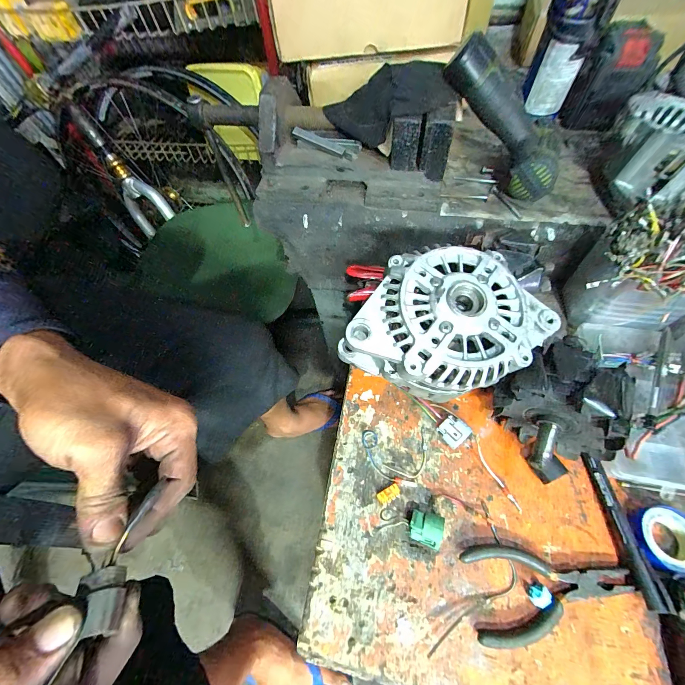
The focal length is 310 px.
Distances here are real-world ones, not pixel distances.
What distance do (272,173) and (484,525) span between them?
0.496 m

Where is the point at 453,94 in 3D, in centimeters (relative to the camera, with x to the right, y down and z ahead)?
(13.0, -29.1, 36.2)

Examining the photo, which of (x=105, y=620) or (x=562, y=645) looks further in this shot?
(x=562, y=645)

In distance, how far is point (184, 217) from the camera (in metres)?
0.856

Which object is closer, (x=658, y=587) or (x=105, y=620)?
(x=105, y=620)

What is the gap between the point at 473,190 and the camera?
1.404 ft

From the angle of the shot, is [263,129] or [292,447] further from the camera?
[292,447]

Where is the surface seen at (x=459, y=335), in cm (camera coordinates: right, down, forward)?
(9.6, -0.6, 25.5)

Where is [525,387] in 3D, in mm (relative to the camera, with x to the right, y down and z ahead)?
(162, 39, 272)

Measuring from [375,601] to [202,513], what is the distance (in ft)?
2.132

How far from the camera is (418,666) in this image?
0.243 metres

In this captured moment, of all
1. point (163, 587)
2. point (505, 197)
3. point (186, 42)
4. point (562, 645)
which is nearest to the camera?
point (562, 645)

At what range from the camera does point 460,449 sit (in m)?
0.325

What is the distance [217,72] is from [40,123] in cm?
56.4

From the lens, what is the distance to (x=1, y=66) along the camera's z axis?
0.733m

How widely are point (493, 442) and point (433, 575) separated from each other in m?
0.138

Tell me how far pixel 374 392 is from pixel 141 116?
3.261ft

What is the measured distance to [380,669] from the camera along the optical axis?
0.244 metres

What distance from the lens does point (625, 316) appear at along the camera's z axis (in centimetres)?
35.1

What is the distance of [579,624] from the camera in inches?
9.87

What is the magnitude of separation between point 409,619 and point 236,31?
0.973 metres

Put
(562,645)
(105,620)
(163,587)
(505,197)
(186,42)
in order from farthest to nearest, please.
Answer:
(186,42), (163,587), (505,197), (562,645), (105,620)

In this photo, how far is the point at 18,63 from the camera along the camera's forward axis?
2.407 feet
